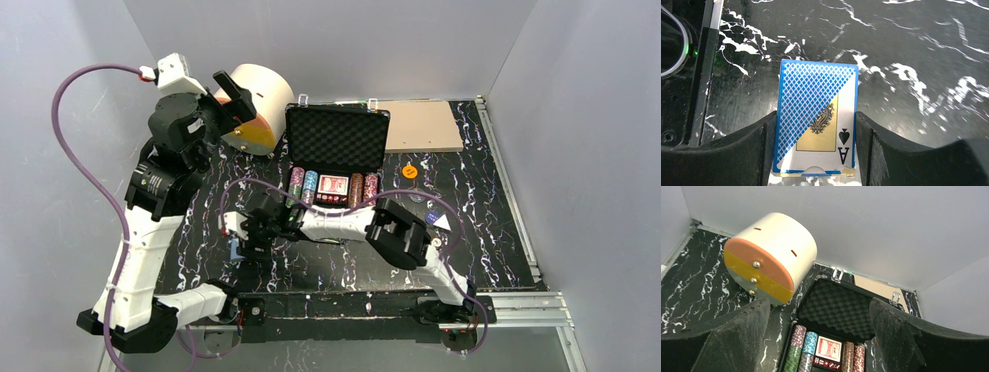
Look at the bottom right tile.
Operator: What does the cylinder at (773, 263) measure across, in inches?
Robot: 8 in
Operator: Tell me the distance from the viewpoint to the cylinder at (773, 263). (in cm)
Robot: 41 cm
